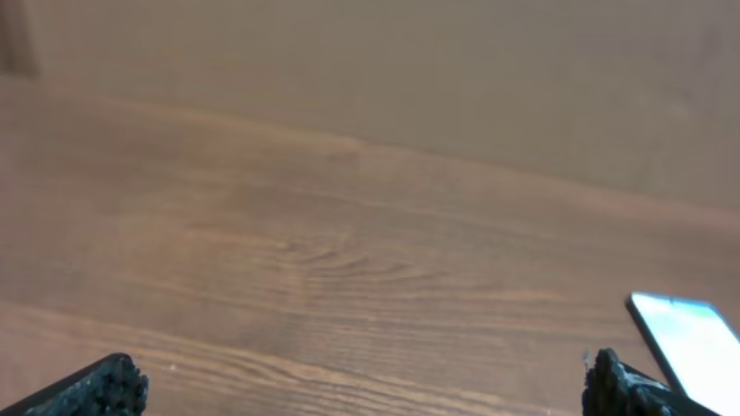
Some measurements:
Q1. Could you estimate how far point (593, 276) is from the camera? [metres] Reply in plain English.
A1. From where the picture was taken, point (593, 276) is about 0.425m away.

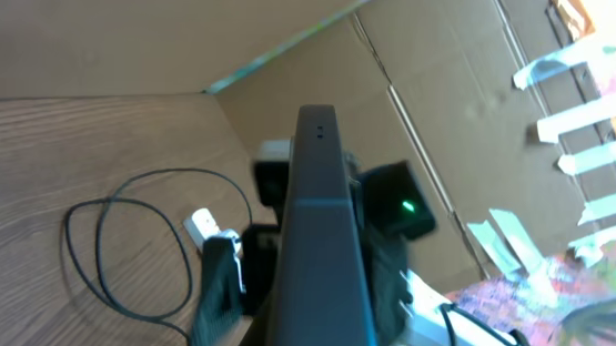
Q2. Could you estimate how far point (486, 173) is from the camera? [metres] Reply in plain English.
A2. From where the picture was taken, point (486, 173) is about 0.917m away.

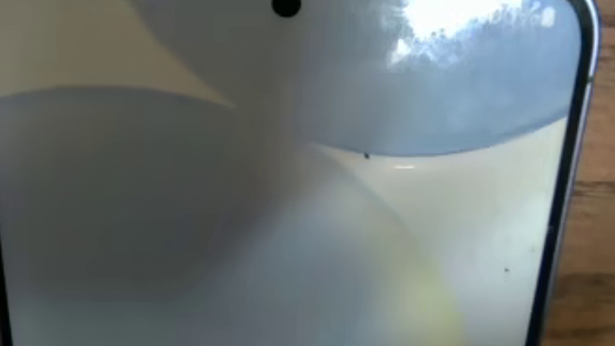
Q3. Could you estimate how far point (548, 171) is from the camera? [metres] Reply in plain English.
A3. From where the picture was taken, point (548, 171) is about 0.078m away.

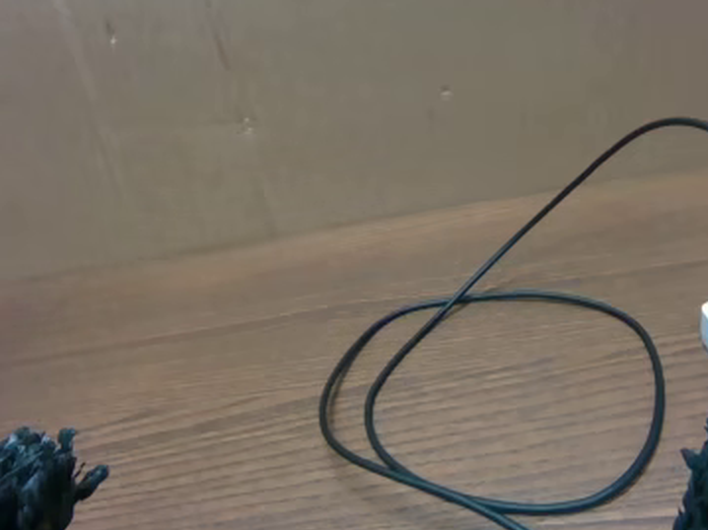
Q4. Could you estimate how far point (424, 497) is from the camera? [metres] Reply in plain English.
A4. From where the picture was taken, point (424, 497) is about 0.330m away.

